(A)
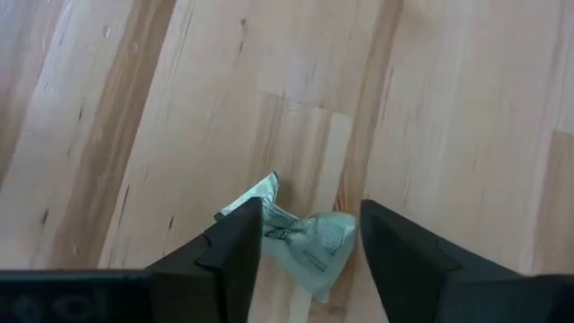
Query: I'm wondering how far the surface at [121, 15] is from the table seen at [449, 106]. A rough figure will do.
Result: Approximately 159 millimeters.
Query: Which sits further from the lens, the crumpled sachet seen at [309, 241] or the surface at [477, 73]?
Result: The surface at [477, 73].
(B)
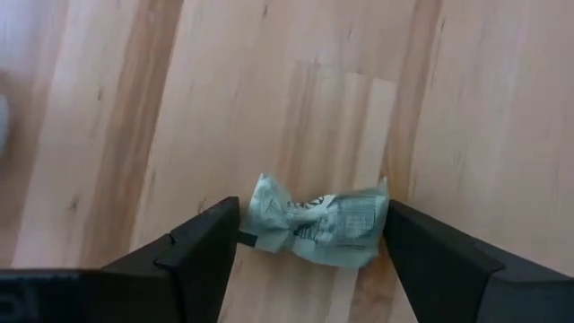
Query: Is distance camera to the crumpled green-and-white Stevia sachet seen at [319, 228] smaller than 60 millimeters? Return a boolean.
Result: False
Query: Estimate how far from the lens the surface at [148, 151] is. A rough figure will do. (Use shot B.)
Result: Approximately 117 millimeters.
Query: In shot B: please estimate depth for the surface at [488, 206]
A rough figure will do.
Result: Approximately 116 millimeters.
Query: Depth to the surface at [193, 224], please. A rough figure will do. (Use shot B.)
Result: Approximately 77 millimeters.
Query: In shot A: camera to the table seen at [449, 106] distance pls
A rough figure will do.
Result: Approximately 141 millimeters.
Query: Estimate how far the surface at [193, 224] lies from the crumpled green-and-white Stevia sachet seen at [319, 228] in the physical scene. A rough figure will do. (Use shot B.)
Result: Approximately 44 millimeters.
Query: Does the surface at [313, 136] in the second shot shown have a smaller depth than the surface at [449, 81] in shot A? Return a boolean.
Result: True
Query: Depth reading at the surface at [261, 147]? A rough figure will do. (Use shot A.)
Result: Approximately 130 millimeters.
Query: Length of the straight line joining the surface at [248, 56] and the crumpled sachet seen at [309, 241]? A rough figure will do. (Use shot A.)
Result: Approximately 87 millimeters.
